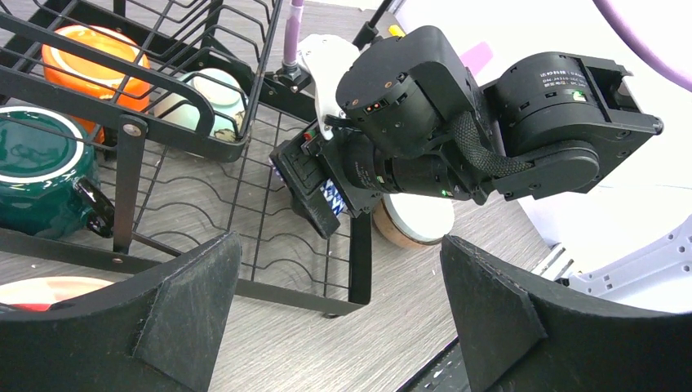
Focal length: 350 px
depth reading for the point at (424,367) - 476 millimeters
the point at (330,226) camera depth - 336 millimeters
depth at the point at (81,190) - 281 millimeters
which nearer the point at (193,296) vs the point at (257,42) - the point at (193,296)
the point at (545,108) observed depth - 197 millimeters
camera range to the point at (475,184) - 233 millimeters
